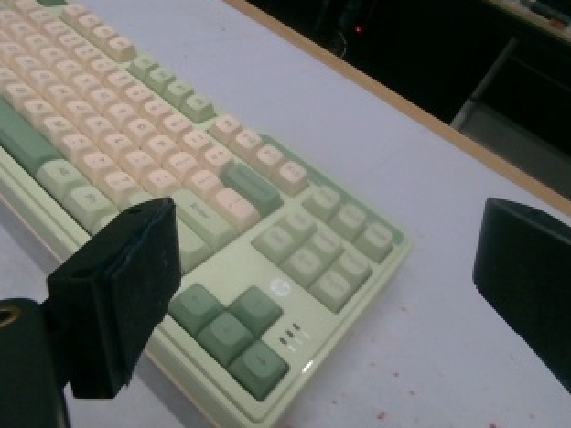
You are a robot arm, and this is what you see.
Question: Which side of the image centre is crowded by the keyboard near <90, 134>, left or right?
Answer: left

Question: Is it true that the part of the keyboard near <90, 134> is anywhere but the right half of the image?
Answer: yes

